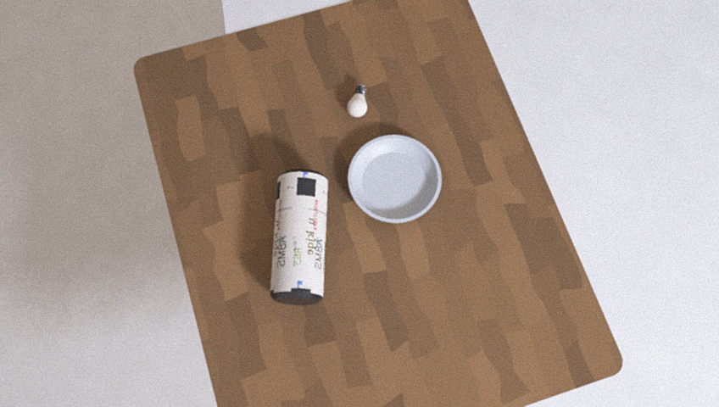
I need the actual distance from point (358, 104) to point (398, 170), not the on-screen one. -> 0.086 m
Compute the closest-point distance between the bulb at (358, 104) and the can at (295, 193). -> 0.086 m
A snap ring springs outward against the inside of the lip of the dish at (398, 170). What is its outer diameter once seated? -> 0.094 m
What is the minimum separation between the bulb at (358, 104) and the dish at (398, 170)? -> 0.035 m
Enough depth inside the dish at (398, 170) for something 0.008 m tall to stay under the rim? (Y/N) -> Y
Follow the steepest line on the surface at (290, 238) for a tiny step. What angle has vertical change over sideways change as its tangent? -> 16 degrees
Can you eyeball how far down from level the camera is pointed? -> 72 degrees
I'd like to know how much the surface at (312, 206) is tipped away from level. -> 30 degrees
